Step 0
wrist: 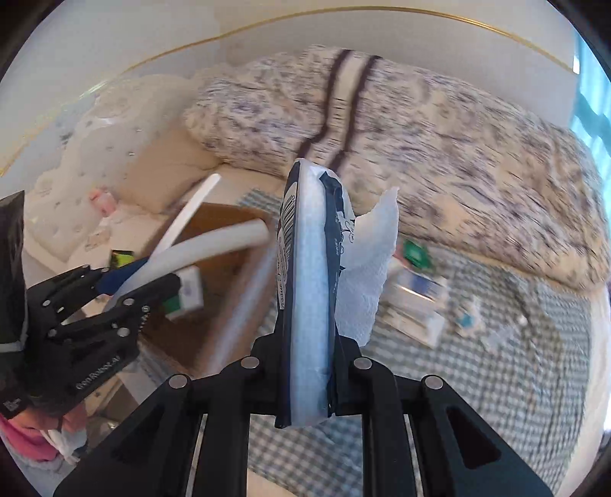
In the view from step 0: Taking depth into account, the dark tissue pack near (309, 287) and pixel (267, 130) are 64.8 centimeters apart.
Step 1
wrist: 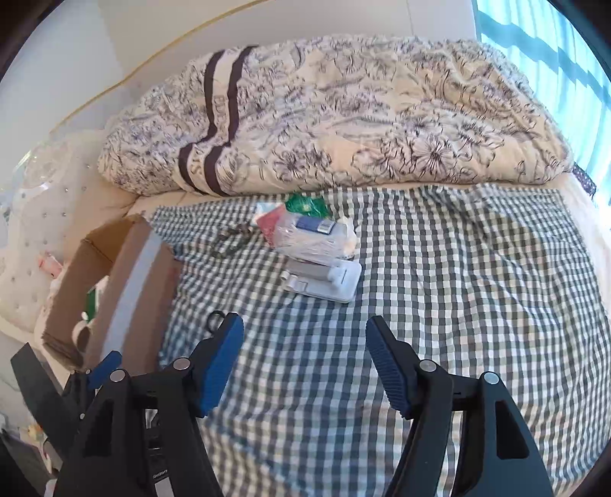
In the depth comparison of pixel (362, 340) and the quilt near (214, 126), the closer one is pixel (362, 340).
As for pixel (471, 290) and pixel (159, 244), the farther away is pixel (159, 244).
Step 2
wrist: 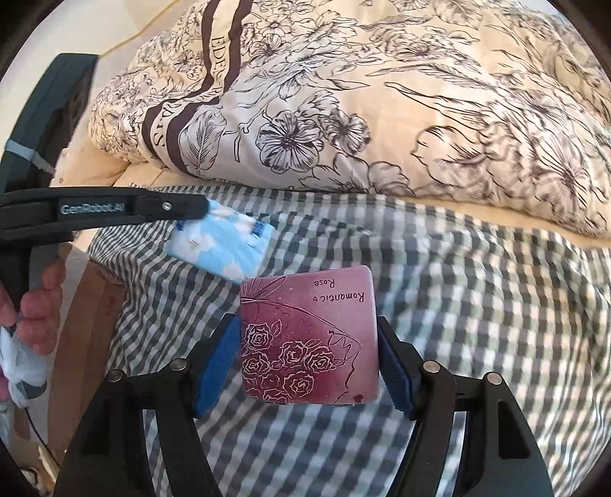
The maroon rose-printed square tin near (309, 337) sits 10.0 centimeters from the camera.
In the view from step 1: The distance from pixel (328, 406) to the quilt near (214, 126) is 78.4 centimeters.
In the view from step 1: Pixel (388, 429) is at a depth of 18.9 centimeters.
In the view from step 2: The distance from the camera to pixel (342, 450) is 11.8 centimeters.
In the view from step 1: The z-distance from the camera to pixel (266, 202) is 47.8 centimeters.
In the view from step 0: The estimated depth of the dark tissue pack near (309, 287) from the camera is 8.7 centimeters.
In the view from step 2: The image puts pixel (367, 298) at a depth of 9.8 centimeters.
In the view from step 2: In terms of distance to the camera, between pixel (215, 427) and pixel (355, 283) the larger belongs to pixel (215, 427).
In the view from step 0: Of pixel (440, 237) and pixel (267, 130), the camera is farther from pixel (267, 130).
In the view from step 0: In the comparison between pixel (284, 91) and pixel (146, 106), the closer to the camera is pixel (284, 91).
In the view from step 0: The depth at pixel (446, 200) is 43.7 centimeters.
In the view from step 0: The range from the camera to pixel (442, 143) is 52.6 centimeters.
